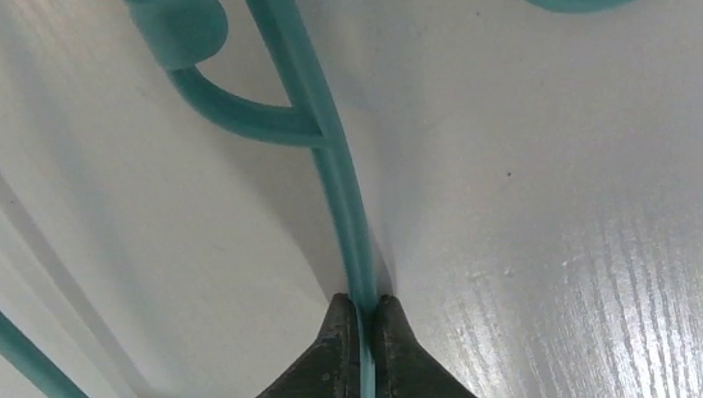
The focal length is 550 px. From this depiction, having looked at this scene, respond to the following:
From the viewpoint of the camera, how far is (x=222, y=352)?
16.3 centimetres

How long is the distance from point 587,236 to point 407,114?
0.053 metres

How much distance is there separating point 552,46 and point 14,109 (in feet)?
0.403

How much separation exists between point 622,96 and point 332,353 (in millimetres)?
80

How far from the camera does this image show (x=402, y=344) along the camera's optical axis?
4.09 inches

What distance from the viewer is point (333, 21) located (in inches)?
4.58

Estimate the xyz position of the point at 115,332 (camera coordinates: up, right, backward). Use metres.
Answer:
(-0.040, -0.070, -0.165)

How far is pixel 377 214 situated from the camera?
0.136 m

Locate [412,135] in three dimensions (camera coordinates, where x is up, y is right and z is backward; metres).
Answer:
(0.014, 0.014, -0.125)

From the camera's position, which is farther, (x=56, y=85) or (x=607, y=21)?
(x=56, y=85)

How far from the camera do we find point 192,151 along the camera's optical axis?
134mm

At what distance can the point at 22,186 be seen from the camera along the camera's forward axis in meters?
0.145

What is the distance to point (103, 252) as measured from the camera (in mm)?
152

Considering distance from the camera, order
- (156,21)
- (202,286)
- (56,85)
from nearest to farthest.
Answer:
1. (156,21)
2. (56,85)
3. (202,286)

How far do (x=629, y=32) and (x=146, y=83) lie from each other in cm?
10.3

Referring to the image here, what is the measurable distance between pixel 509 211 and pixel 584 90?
3.2 centimetres

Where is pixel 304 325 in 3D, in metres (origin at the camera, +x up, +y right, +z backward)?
(-0.036, -0.013, -0.155)

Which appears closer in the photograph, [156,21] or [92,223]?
[156,21]

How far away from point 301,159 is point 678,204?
0.289 ft

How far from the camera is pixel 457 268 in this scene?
0.458 ft

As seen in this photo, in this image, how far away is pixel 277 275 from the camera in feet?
0.485

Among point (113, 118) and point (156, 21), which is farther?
point (113, 118)

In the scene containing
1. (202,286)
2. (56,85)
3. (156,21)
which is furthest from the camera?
(202,286)
